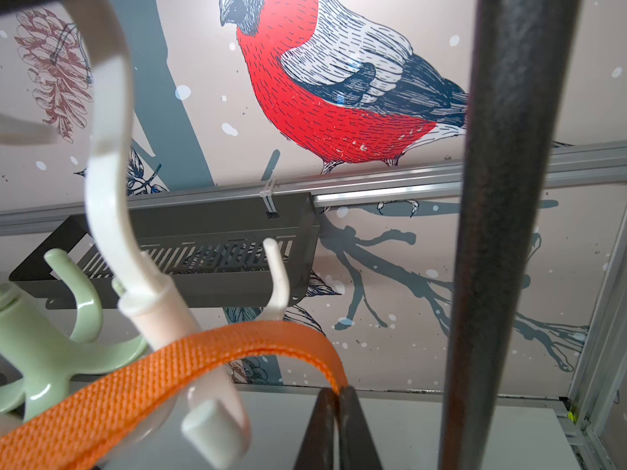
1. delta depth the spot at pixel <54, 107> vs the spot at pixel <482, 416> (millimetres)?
394 mm
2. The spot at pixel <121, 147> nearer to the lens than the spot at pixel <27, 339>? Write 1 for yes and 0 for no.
1
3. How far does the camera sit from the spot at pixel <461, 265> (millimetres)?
67 mm
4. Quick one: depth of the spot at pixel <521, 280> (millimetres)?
63 mm
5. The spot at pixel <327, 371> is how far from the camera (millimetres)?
88 mm
